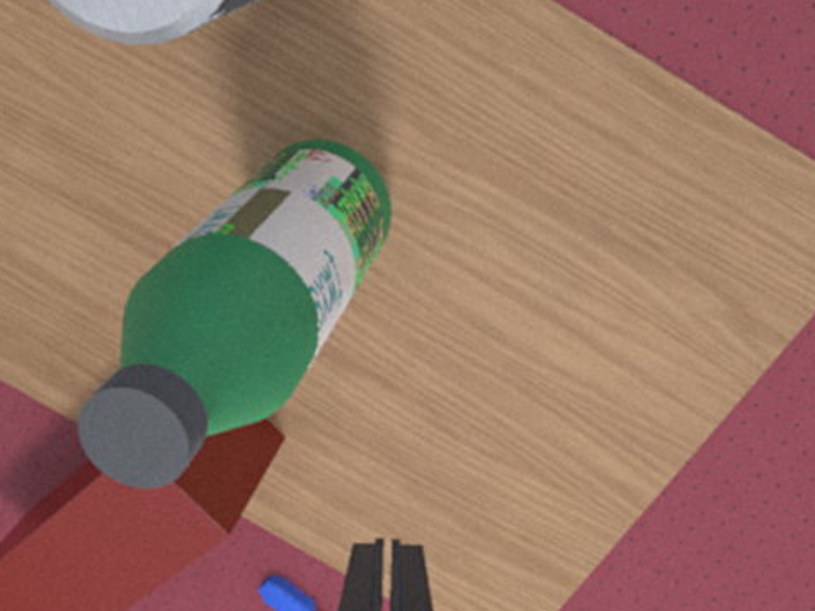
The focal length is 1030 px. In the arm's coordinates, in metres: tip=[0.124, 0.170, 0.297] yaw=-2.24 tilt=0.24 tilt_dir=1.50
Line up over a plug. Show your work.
Plug: pixel (293, 605)
Going straight down, the gripper lands at: (548, 87)
Gap right in the image ~ -0.100 m
Gap up in the image ~ -0.261 m
Image right, in the arm's axes = (cos(yaw), sin(yaw)) = (cos(-2.24), sin(-2.24)) = (-0.620, -0.784)
Image up, in the arm's axes = (-sin(yaw), cos(yaw)) = (0.784, -0.620)
Move = gap right * image right + gap up * image up = -0.100 * (-0.620, -0.784) + (-0.261) * (0.784, -0.620) = (-0.143, 0.240) m
Target = tip + move = (0.124, 0.170) + (-0.143, 0.240) = (-0.019, 0.410) m
Distance to move = sqrt((-0.143)**2 + 0.240**2) = 0.279 m
Already lined up (within 0.02 m)? 0.279 >= 0.02, so no
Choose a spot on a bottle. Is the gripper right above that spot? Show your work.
Bottle: pixel (237, 310)
Going straight down, the gripper lands at: (548, 87)
Gap right in the image ~ -0.073 m
Gap up in the image ~ -0.037 m
Image right, in the arm's axes = (cos(yaw), sin(yaw)) = (cos(-2.24), sin(-2.24)) = (-0.620, -0.784)
Image up, in the arm's axes = (-sin(yaw), cos(yaw)) = (0.784, -0.620)
Move = gap right * image right + gap up * image up = -0.073 * (-0.620, -0.784) + (-0.037) * (0.784, -0.620) = (0.016, 0.080) m
Target = tip + move = (0.124, 0.170) + (0.016, 0.080) = (0.140, 0.250) m
Distance to move = sqrt(0.016**2 + 0.080**2) = 0.082 m
Lined up (within 0.02 m)? 0.082 >= 0.02, so no
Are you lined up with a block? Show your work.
Block: pixel (104, 550)
Going straight down, the gripper lands at: (548, 87)
Gap right in the image ~ -0.159 m
Gap up in the image ~ -0.187 m
Image right, in the arm's axes = (cos(yaw), sin(yaw)) = (cos(-2.24), sin(-2.24)) = (-0.620, -0.784)
Image up, in the arm's axes = (-sin(yaw), cos(yaw)) = (0.784, -0.620)
Move = gap right * image right + gap up * image up = -0.159 * (-0.620, -0.784) + (-0.187) * (0.784, -0.620) = (-0.048, 0.241) m
Target = tip + move = (0.124, 0.170) + (-0.048, 0.241) = (0.076, 0.411) m
Distance to move = sqrt((-0.048)**2 + 0.241**2) = 0.246 m
Lined up (within 0.02 m)? 0.246 >= 0.02, so no
